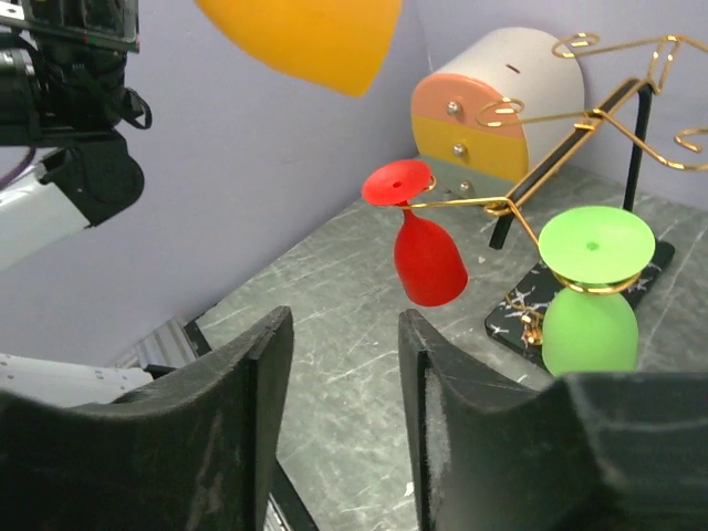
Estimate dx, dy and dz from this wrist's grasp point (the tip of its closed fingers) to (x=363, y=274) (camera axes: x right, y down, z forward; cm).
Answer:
(0.5, 0.5, 62.5)

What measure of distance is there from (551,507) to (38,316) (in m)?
0.85

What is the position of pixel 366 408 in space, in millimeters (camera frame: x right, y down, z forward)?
(6, 202, 599)

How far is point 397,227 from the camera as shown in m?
0.83

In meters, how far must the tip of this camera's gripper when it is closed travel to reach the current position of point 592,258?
0.23

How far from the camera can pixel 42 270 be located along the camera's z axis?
666 mm

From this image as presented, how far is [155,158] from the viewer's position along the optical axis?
69.0 centimetres

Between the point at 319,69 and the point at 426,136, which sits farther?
the point at 426,136

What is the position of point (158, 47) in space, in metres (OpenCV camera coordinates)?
(-0.295, -0.312, 0.624)

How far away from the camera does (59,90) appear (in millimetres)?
335

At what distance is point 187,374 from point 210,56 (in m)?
0.70

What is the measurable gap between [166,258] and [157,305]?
9.9 centimetres

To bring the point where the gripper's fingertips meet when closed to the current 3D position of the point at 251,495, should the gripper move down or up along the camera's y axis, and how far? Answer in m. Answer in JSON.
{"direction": "down", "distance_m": 0.034}

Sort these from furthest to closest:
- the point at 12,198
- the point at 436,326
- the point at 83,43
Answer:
the point at 436,326 > the point at 12,198 > the point at 83,43

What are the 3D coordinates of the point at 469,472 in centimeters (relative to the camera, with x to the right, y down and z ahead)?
(1.5, 2.9, 6.0)

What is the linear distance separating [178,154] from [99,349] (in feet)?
1.25

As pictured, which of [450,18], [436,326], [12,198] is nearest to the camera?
[12,198]

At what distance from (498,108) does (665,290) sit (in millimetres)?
337

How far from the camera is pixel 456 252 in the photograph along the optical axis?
50.9 cm

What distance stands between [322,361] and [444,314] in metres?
0.20

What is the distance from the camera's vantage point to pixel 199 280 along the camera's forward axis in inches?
32.83

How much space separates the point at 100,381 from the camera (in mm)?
477

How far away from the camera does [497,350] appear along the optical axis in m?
0.60

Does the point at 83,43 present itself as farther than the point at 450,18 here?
No

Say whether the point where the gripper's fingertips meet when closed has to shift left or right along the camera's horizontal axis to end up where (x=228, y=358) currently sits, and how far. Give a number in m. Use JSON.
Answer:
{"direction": "left", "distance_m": 0.027}

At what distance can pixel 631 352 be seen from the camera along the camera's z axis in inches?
14.50

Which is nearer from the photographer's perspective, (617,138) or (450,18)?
(617,138)
